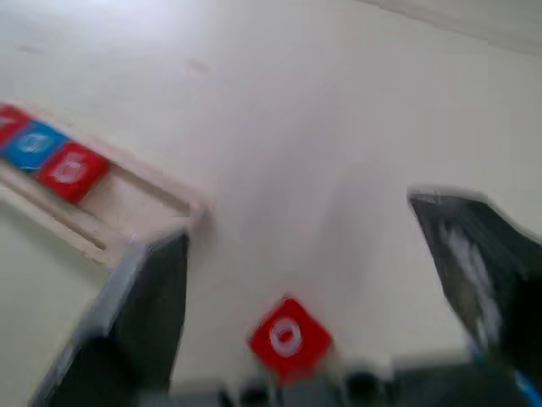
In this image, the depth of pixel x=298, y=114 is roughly 21.4 cm.
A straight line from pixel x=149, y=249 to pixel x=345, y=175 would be 13.6 cm long.
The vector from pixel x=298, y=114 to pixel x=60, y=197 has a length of 14.7 cm.
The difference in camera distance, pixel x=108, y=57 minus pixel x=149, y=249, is 15.6 cm.
